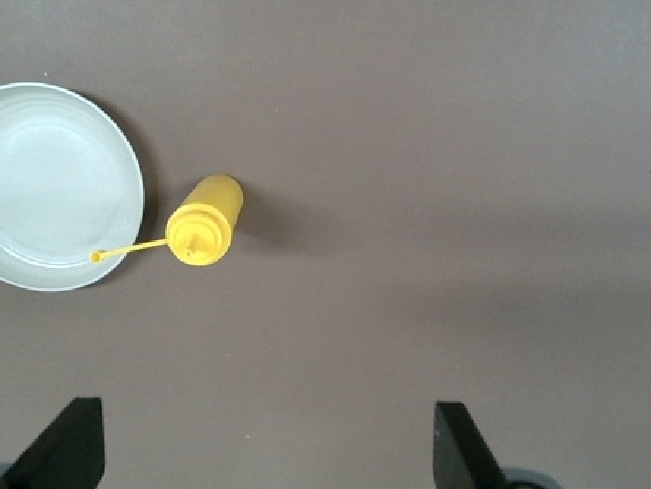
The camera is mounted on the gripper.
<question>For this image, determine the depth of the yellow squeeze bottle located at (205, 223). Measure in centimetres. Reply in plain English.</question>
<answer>Along the camera's viewing axis, the yellow squeeze bottle located at (205, 223) is 39.6 centimetres out.</answer>
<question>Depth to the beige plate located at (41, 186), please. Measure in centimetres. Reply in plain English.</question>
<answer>Looking through the camera, the beige plate located at (41, 186) is about 53.5 centimetres away.</answer>
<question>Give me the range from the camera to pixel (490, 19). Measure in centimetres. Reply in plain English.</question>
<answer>Along the camera's viewing axis, pixel (490, 19) is 50.1 centimetres out.</answer>
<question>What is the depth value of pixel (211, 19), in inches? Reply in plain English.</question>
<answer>The range from the camera to pixel (211, 19) is 19.7 inches.</answer>
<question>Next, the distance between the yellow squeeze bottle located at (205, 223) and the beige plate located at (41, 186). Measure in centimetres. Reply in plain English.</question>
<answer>distance from the yellow squeeze bottle located at (205, 223) to the beige plate located at (41, 186) is roughly 23.9 centimetres</answer>
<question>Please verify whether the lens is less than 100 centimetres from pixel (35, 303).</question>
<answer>yes</answer>
